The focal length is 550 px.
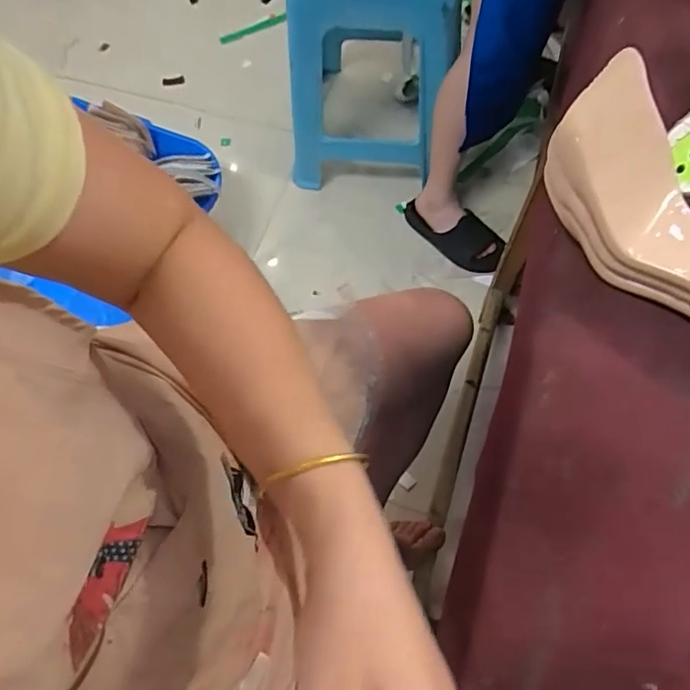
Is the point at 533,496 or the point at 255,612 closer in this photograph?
the point at 533,496

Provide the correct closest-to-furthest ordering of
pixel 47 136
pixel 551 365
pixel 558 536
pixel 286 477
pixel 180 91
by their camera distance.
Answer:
pixel 47 136 → pixel 286 477 → pixel 558 536 → pixel 551 365 → pixel 180 91

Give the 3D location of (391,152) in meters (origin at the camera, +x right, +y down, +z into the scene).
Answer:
(0.105, -0.418, 1.212)

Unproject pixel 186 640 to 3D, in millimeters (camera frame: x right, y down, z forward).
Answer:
(-101, 191, 355)

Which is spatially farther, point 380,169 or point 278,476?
point 380,169

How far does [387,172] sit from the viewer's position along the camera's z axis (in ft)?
4.377

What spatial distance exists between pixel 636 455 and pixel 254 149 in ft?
3.981

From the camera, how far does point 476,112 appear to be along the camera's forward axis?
104.7 cm

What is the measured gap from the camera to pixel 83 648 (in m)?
0.273

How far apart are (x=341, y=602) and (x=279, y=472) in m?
0.066

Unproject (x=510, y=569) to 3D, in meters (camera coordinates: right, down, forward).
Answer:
(0.108, 0.146, 0.348)

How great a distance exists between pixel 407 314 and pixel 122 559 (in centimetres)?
37.3

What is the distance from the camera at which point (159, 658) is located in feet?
1.112

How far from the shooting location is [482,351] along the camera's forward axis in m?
0.989

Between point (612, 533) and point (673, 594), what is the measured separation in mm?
49

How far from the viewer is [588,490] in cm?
35.4

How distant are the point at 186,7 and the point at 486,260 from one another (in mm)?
1169

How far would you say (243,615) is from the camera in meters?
0.410

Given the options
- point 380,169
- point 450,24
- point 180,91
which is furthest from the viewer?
point 180,91

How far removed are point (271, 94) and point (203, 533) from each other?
1446mm

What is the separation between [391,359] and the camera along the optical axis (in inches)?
22.94

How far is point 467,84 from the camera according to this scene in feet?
3.301

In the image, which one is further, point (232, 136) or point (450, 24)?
point (232, 136)
